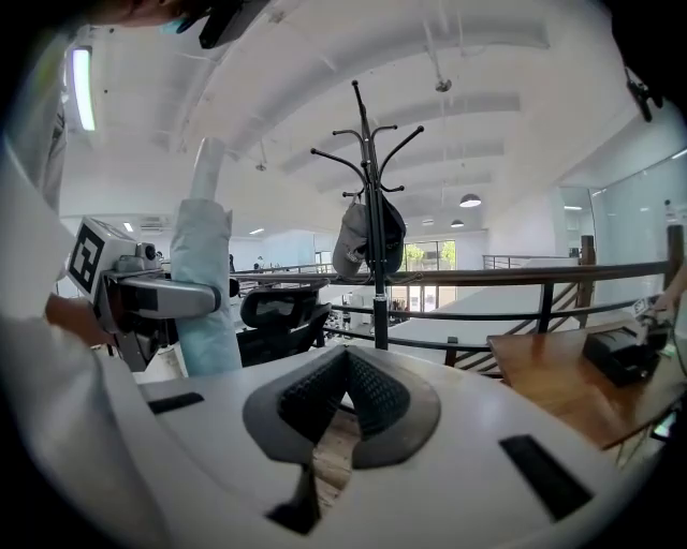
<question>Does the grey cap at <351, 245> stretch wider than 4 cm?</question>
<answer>yes</answer>
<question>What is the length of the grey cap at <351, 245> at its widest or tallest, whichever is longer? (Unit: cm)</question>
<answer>26.6 cm</answer>
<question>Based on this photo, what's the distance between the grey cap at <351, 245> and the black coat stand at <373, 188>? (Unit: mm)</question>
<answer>209 mm</answer>
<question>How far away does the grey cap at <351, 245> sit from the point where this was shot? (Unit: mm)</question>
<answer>529 mm</answer>
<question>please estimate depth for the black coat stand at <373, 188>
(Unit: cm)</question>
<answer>51.0 cm</answer>
